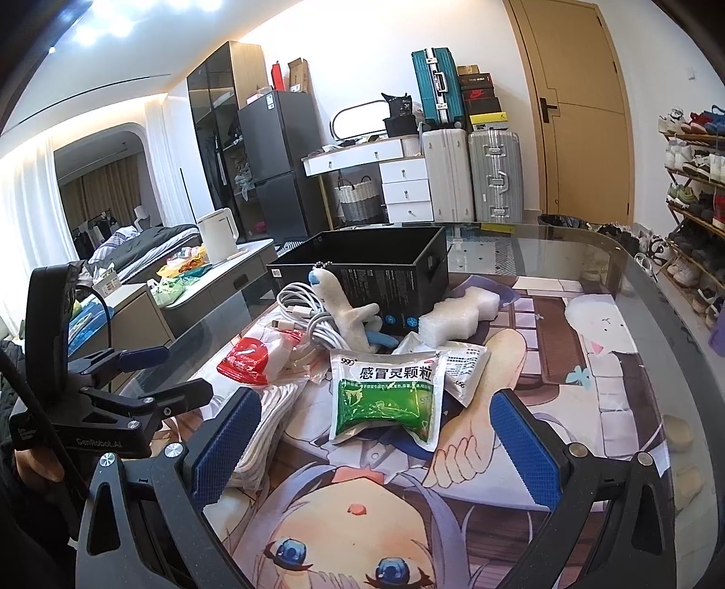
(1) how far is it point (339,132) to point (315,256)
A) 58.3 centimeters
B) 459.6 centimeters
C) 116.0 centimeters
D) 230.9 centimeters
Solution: D
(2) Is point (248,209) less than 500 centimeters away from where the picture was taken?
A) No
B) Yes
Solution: B
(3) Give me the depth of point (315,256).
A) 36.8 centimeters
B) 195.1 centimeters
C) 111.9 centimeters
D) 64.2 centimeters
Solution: A
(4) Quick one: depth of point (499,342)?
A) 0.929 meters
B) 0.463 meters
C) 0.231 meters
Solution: C
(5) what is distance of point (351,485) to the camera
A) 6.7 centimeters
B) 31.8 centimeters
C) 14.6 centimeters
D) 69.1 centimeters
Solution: C
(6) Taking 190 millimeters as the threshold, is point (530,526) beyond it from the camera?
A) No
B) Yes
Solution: A
